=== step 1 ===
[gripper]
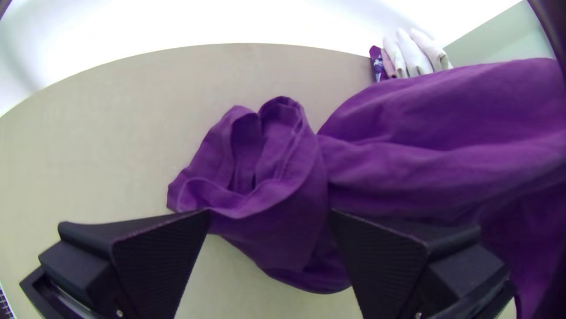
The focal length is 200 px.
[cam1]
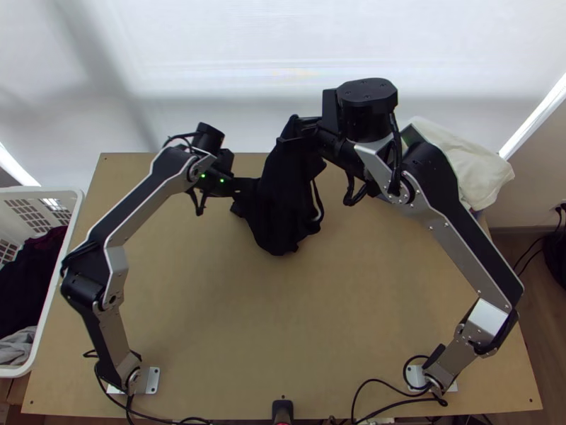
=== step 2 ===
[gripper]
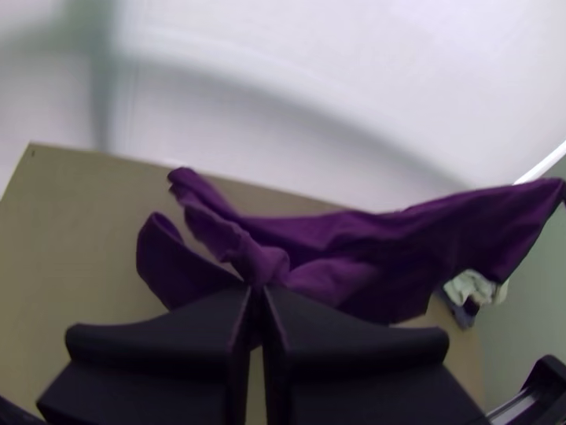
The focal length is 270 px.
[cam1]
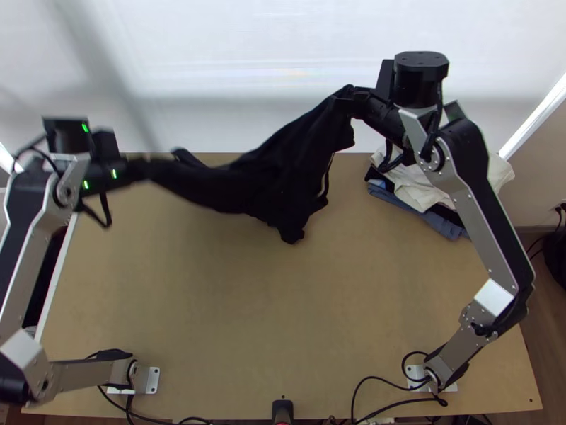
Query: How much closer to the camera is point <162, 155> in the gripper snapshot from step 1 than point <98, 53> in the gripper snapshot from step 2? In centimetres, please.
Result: 8.9 centimetres
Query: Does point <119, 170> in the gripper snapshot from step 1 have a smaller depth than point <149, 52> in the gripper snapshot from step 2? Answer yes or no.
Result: Yes
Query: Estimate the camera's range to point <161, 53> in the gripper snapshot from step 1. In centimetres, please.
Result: About 23.8 centimetres
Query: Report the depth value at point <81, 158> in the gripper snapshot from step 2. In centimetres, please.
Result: About 37.0 centimetres
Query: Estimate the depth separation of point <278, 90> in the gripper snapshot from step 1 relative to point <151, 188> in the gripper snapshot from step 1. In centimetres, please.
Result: About 9.2 centimetres
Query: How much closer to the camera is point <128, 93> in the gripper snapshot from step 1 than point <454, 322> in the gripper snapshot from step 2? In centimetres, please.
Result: 39.8 centimetres
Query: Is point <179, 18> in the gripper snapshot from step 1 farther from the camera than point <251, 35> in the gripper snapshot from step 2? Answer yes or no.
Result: No
